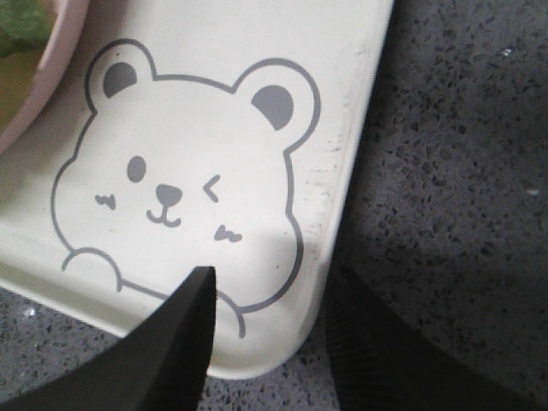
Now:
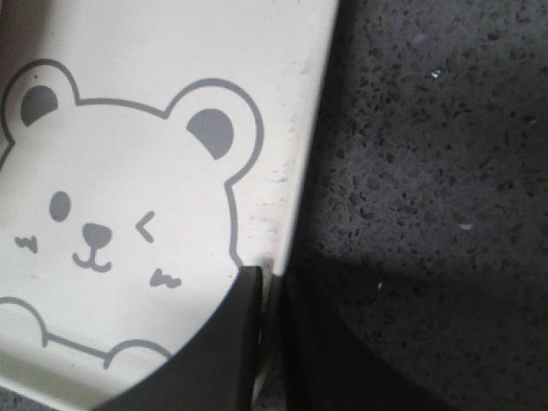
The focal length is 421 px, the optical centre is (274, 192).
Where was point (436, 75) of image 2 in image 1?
[506, 54]
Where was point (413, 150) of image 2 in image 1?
[484, 122]
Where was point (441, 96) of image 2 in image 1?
[511, 72]
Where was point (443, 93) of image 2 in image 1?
[514, 70]
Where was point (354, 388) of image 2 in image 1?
on the gripper
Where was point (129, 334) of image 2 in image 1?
hidden
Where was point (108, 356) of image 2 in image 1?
hidden
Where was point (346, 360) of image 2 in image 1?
on the gripper
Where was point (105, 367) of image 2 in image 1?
hidden
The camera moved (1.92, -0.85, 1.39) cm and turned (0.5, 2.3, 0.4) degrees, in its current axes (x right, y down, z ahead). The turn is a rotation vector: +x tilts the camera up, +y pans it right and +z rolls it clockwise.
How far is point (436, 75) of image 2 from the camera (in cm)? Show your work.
Match in image 1: (506, 54)
Lens distortion: small
Corrected for the turn = (506, 54) rotated by (-0.5, -2.3, -0.4) degrees = (483, 59)
Parallax in x = 483 − 436 = 47 px
Pixels from centre = 483 − 274 = 209 px
Depth = (focal length × move right − pixels from centre × move ahead) / parallax = (421 × 1.92 − 209 × 1.39) / 47 = (808.32 − 290.51) / 47 = 517.81 / 47 = 11.0 cm
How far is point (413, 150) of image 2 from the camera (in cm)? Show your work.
Match in image 1: (484, 122)
Lens distortion: small
Corrected for the turn = (484, 122) rotated by (-0.5, -2.3, -0.4) degrees = (463, 126)
Parallax in x = 463 − 413 = 50 px
Pixels from centre = 463 − 274 = 189 px
Depth = (focal length × move right − pixels from centre × move ahead) / parallax = (421 × 1.92 − 189 × 1.39) / 50 = (808.32 − 262.71) / 50 = 545.61 / 50 = 10.9 cm
